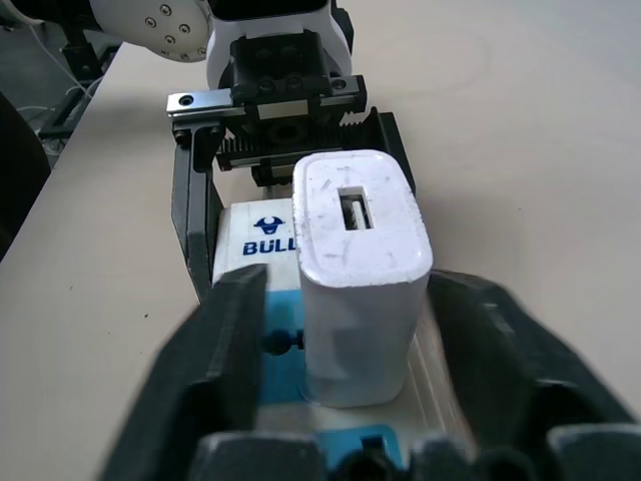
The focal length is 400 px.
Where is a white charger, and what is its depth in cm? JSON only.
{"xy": [362, 272], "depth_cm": 8.1}
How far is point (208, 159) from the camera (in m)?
0.157
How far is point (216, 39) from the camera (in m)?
0.160
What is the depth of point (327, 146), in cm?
17.0
